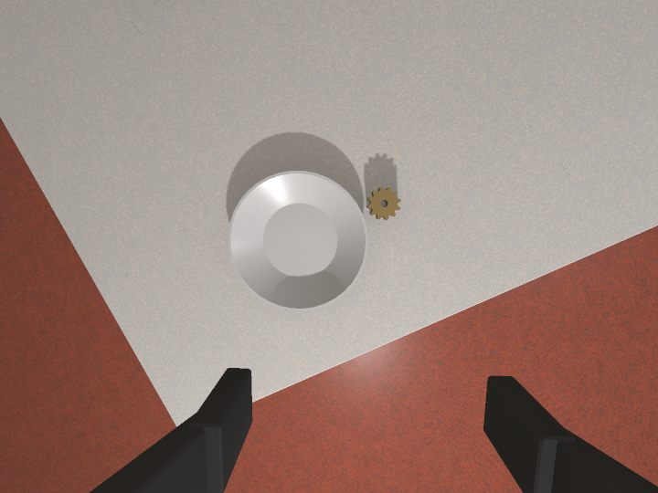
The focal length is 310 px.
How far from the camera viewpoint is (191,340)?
384mm

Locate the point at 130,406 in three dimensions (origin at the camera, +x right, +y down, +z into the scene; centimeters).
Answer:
(-89.0, 71.8, 140.4)

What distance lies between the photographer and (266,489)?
4.629ft

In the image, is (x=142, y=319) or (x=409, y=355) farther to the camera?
(x=409, y=355)

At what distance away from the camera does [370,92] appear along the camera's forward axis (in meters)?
0.34

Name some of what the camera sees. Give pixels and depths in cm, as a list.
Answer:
- plate (298, 240): 35.6 cm
- gear (389, 203): 32.9 cm

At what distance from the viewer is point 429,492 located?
136.1 centimetres

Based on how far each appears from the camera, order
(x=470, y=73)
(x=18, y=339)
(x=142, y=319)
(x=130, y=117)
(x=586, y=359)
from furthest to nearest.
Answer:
1. (x=18, y=339)
2. (x=586, y=359)
3. (x=142, y=319)
4. (x=130, y=117)
5. (x=470, y=73)

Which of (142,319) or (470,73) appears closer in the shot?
(470,73)

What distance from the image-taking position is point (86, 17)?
346mm

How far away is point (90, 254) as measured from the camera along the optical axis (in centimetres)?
37.9

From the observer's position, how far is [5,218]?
4.376 ft

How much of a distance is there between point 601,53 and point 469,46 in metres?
0.13

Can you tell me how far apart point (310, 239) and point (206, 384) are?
0.737ft

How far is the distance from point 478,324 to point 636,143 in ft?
3.48

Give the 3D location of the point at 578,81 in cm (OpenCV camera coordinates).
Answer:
(25.6, -16.9, 32.2)

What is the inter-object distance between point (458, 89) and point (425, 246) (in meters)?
0.17

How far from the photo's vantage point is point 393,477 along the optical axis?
136.3 cm
